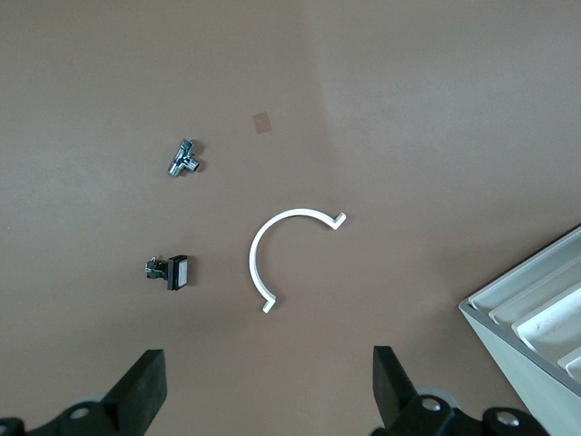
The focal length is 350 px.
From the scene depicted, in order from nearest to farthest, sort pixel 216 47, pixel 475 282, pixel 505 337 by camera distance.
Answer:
pixel 505 337, pixel 216 47, pixel 475 282

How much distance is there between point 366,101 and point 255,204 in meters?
0.234

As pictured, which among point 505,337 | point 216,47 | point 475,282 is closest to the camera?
point 505,337

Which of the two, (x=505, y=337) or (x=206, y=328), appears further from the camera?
(x=206, y=328)

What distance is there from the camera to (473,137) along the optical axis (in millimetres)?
544

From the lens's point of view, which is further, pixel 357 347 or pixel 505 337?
pixel 357 347

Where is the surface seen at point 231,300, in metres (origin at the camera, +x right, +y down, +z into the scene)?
(-0.101, 0.127, 0.572)

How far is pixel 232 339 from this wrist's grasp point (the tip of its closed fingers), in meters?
0.444

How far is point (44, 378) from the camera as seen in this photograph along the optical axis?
58.5 cm

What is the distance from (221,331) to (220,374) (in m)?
0.076

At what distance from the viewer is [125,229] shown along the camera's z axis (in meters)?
0.560

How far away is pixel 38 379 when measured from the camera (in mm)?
586

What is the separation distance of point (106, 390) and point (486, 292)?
0.644m

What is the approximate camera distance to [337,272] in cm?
56.7

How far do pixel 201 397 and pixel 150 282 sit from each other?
0.212 metres

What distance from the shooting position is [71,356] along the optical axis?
0.582 m

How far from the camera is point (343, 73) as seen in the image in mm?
535

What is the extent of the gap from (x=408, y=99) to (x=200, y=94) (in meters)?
0.320

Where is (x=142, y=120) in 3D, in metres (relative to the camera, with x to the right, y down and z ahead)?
(-0.235, -0.158, 0.543)

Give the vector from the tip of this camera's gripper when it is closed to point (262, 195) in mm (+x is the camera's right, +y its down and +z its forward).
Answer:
(-38, -104, 390)

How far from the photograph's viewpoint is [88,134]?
1.788ft

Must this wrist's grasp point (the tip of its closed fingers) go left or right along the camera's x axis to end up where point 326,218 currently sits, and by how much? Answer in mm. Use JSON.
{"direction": "right", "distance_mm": 61}

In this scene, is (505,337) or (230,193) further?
(230,193)

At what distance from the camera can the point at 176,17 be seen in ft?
1.728

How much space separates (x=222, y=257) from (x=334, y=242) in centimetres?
18.0

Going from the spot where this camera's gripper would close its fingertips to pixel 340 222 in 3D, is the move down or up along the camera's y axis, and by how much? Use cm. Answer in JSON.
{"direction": "up", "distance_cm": 6.2}

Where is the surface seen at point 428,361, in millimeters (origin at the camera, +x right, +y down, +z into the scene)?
(224, 231, 582)
